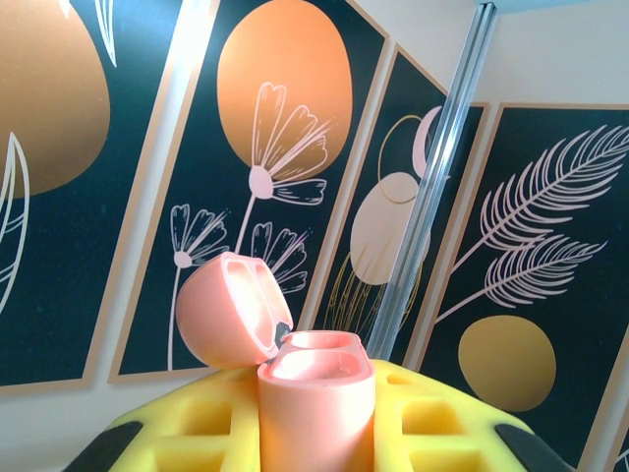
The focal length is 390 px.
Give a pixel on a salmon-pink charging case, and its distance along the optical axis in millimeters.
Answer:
(316,414), 65 millimeters

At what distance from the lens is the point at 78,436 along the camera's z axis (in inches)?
19.21

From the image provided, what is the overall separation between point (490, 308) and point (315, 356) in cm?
78.2

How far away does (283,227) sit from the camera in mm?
638

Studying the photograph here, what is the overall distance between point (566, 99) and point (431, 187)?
0.30 m

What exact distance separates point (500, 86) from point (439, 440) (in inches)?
36.42

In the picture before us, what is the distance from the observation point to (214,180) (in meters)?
0.53

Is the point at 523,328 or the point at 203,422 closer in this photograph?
the point at 203,422

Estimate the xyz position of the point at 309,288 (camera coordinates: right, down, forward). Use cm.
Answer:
(-0.6, 9.3, 71.8)

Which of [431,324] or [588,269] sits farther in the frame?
[431,324]

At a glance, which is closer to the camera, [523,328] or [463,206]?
[523,328]

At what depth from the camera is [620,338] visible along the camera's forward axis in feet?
2.06

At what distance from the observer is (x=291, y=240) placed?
2.157 ft

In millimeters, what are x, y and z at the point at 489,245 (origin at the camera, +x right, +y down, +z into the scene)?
(362, 15, 791)

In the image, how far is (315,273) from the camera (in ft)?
2.36

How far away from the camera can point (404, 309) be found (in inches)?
35.16

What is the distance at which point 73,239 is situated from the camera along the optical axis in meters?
0.43

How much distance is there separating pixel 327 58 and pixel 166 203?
0.34 m
